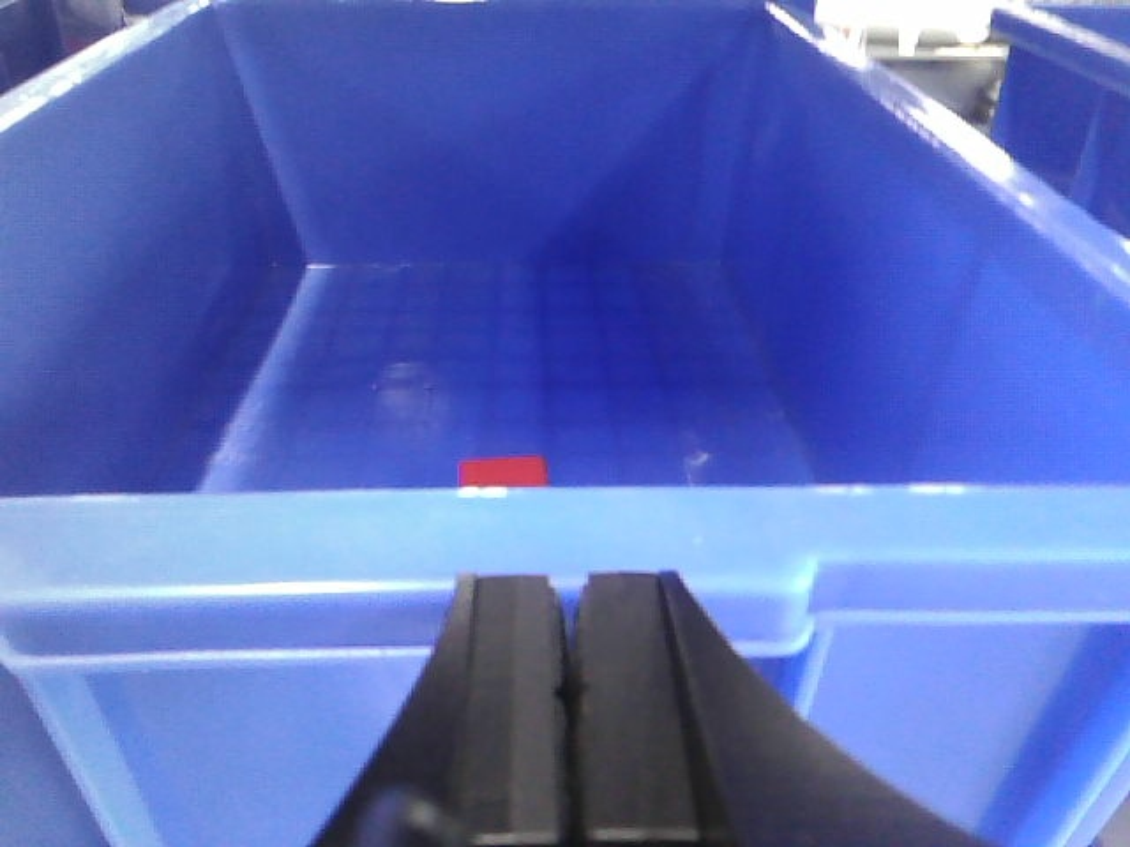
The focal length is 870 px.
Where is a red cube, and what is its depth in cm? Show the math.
Position in the image: (504, 473)
Opposite edges: (458, 471), (548, 471)
Size in pixels = 548 - 458 = 90 px
True size ≈ 3.7 cm
Depth = focal length · true size / size in pixels = 870 · 3.7 / 90 = 35.8 cm
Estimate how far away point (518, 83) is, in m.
0.54
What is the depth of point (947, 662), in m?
0.18
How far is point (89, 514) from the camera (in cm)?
15.5
